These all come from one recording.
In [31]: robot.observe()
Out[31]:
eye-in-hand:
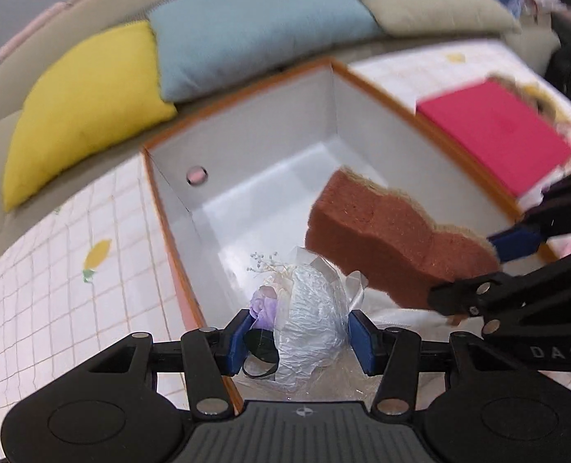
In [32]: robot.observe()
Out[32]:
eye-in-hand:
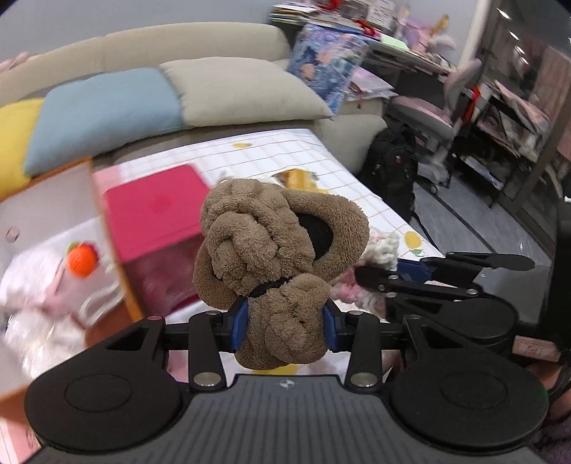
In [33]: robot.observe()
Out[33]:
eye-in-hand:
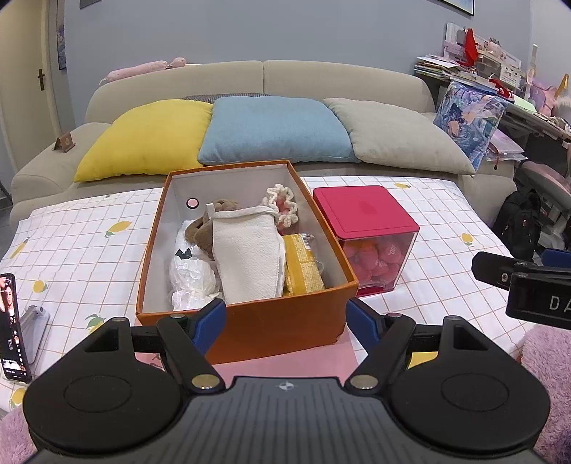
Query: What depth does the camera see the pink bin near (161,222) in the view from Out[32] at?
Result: 0.232 m
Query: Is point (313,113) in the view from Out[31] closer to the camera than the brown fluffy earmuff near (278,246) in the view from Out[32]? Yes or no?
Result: no
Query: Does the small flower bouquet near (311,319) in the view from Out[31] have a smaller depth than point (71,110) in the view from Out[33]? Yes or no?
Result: yes
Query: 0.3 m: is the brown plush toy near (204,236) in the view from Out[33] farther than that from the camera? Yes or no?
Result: yes
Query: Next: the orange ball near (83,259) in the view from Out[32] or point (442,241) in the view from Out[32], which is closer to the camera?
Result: the orange ball near (83,259) in the view from Out[32]
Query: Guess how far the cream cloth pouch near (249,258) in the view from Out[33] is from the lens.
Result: 0.300 m
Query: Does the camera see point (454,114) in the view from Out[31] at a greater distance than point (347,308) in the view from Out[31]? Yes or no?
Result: yes
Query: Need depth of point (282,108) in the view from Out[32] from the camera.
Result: 0.648 m
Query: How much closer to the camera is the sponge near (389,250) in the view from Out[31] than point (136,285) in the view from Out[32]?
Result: 0.086 m
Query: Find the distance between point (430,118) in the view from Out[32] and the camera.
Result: 1.183 m
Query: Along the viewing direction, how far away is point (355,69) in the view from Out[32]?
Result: 0.756 m
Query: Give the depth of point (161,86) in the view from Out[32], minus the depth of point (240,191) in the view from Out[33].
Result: 0.088 m
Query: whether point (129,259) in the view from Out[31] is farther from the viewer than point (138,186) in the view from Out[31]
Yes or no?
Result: no
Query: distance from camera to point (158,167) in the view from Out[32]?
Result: 0.470 m
